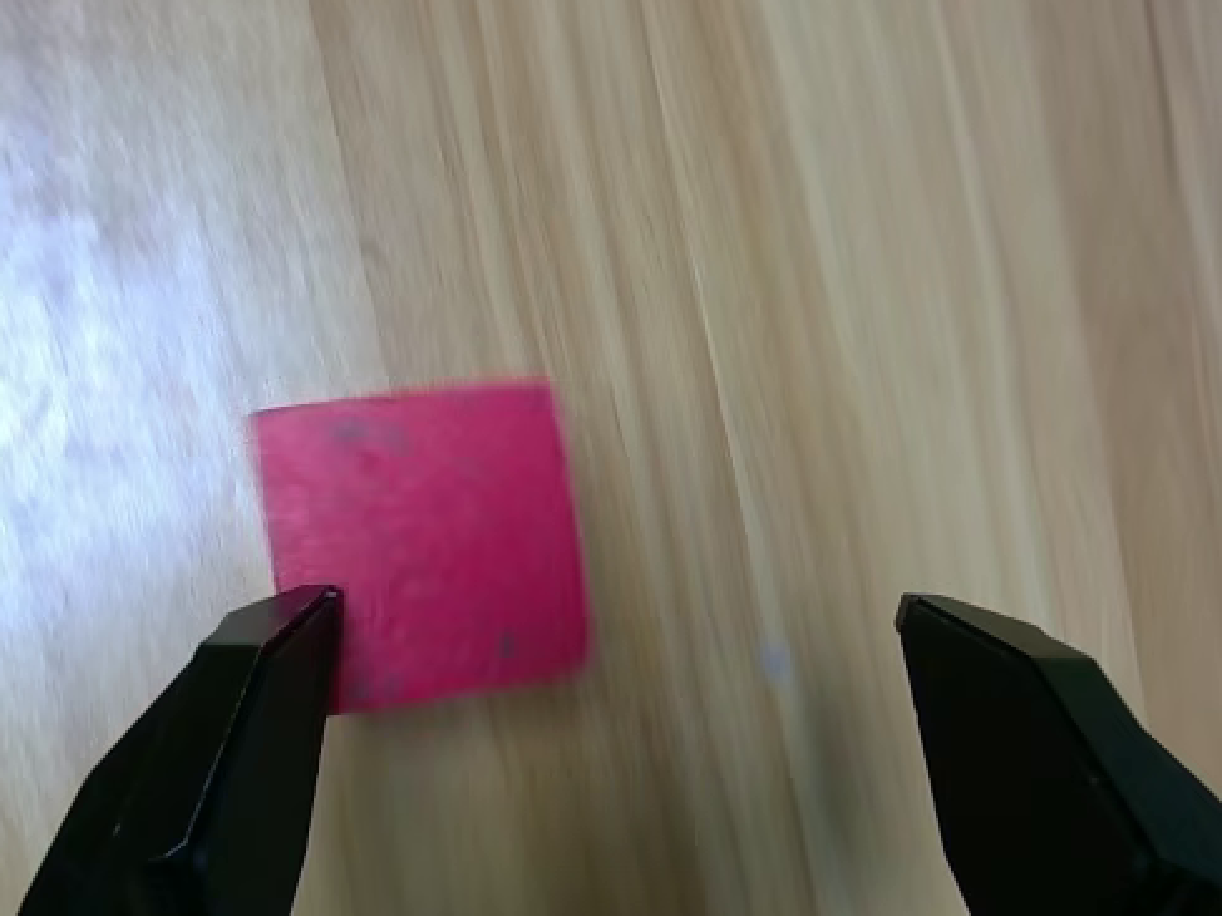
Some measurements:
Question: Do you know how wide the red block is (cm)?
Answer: Best guess: 4.0 centimeters.

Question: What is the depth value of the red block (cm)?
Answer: Close to 13.2 centimeters.

